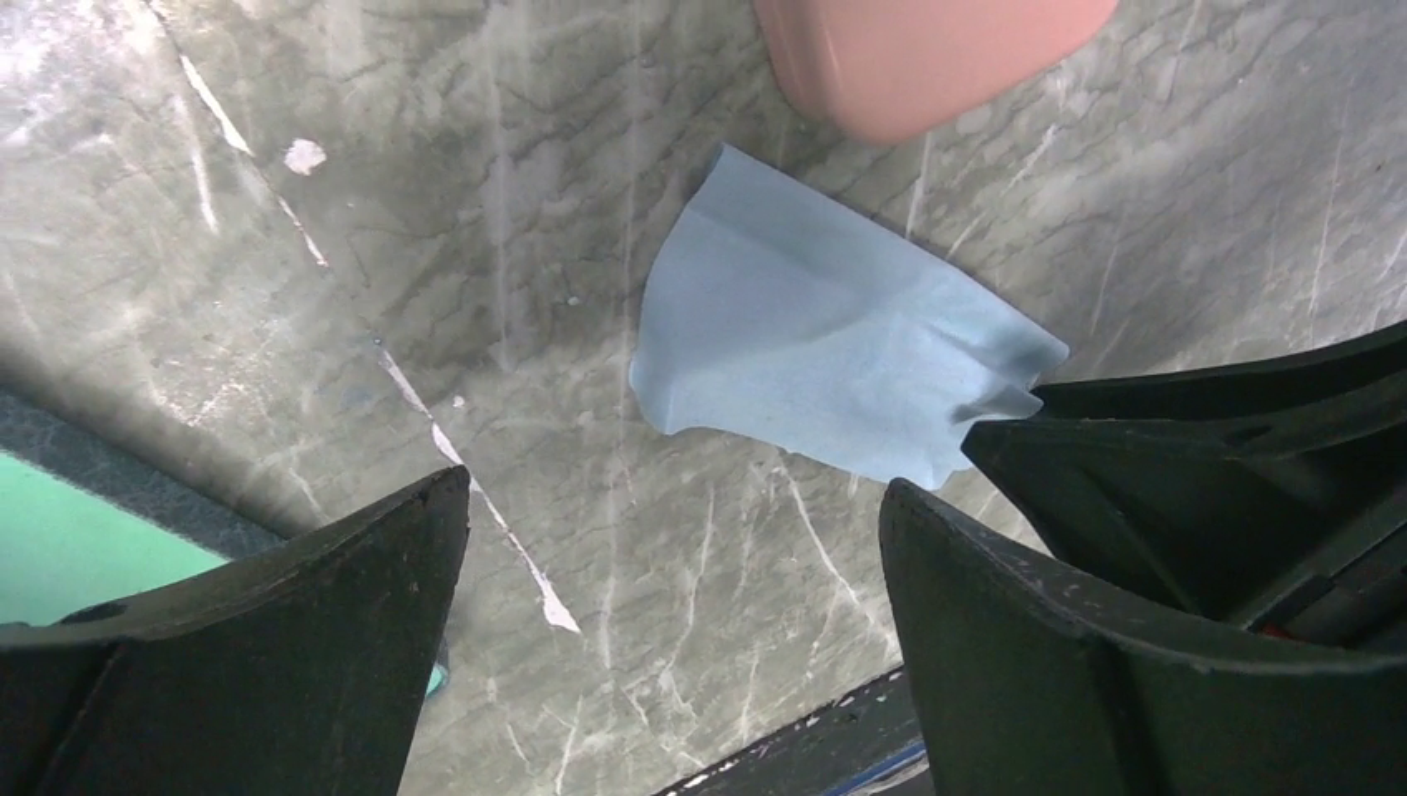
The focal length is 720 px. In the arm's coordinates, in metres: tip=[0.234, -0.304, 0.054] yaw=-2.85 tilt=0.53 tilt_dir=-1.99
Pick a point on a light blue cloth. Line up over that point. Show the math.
Light blue cloth: at (828, 347)
Spot straight below the gripper: (619, 395)
Offset right in the picture ~ 0.059 m
Offset up in the picture ~ 0.006 m
Picture right, in the arm's axes = (cos(yaw), sin(yaw)) = (cos(-2.85), sin(-2.85)) = (-0.958, -0.287)
Picture up, in the arm's axes = (-sin(yaw), cos(yaw)) = (0.287, -0.958)
Move = offset right * picture right + offset up * picture up = 0.059 * (-0.958, -0.287) + 0.006 * (0.287, -0.958) = (-0.055, -0.023) m
New position = tip + move = (0.234, -0.304) + (-0.055, -0.023) = (0.179, -0.327) m
Distance to move = sqrt((-0.055)**2 + (-0.023)**2) = 0.060 m
Lined up already (within 0.02 m)? 0.060 >= 0.02, so no
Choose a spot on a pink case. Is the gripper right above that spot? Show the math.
Pink case: at (886, 65)
Spot straight below the gripper: (619, 395)
Offset right in the picture ~ 0.046 m
Offset up in the picture ~ 0.079 m
Picture right, in the arm's axes = (cos(yaw), sin(yaw)) = (cos(-2.85), sin(-2.85)) = (-0.958, -0.287)
Picture up, in the arm's axes = (-sin(yaw), cos(yaw)) = (0.287, -0.958)
Move = offset right * picture right + offset up * picture up = 0.046 * (-0.958, -0.287) + 0.079 * (0.287, -0.958) = (-0.021, -0.089) m
New position = tip + move = (0.234, -0.304) + (-0.021, -0.089) = (0.213, -0.393) m
Distance to move = sqrt((-0.021)**2 + (-0.089)**2) = 0.091 m
Lined up (within 0.02 m)? 0.091 >= 0.02, so no
